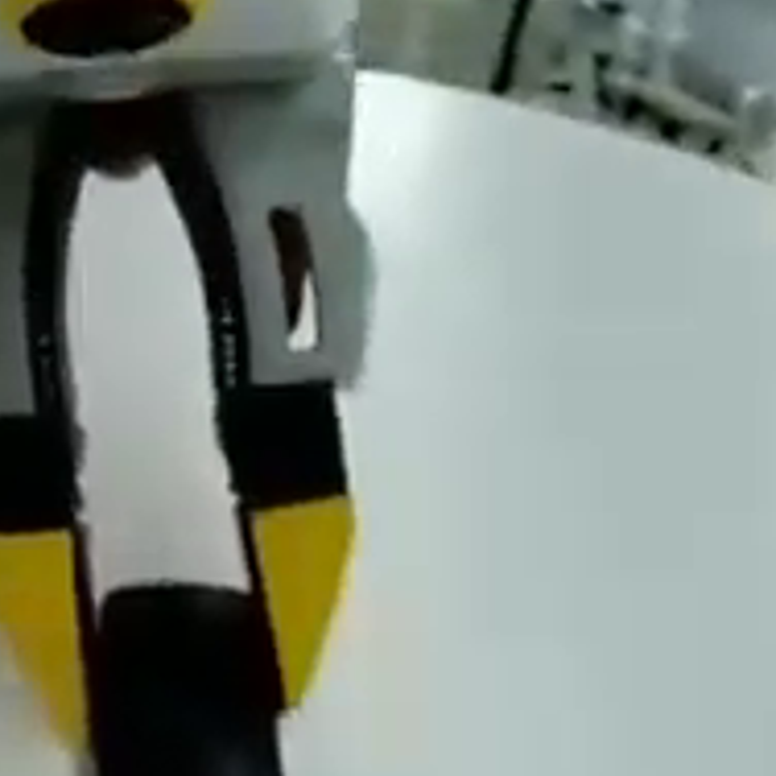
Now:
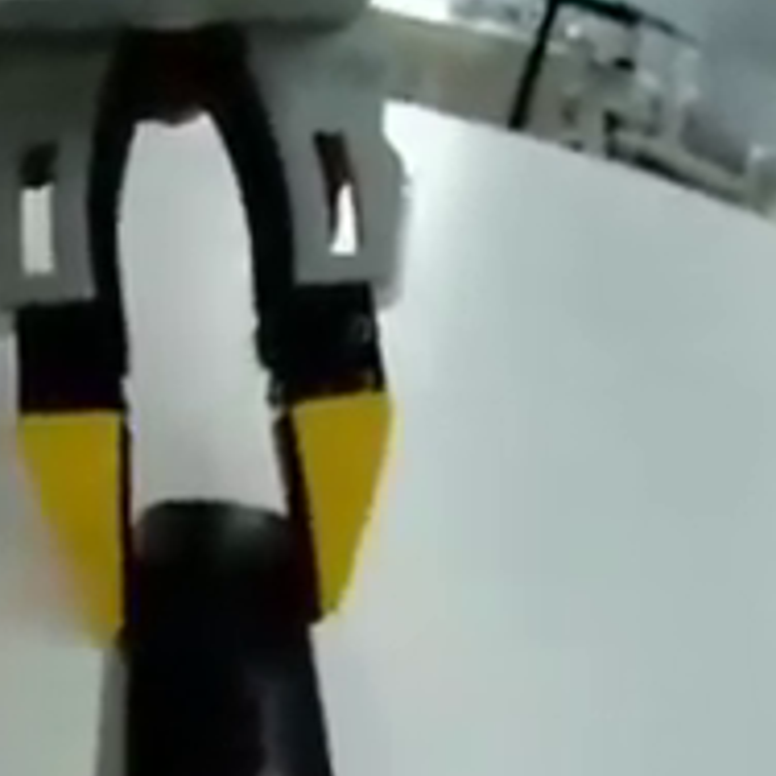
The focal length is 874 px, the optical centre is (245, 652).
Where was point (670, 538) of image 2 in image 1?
[653, 557]
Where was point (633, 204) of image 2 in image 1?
[619, 168]
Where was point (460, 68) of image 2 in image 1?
[445, 15]
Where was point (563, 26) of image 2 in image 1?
out of view
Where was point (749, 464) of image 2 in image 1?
[737, 463]
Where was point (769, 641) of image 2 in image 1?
[752, 664]
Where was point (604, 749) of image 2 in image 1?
out of view
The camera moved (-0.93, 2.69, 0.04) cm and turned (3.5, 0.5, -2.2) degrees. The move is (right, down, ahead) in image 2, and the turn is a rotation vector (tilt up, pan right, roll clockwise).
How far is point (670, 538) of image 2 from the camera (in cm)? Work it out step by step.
Same point in image 1: (653, 557)
Lens distortion: too large to triangulate
Depth by eye ≈ 25.4 cm
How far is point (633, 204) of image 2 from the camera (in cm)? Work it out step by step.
Same point in image 1: (619, 168)
Lens distortion: too large to triangulate
Depth by eye ≈ 55.8 cm
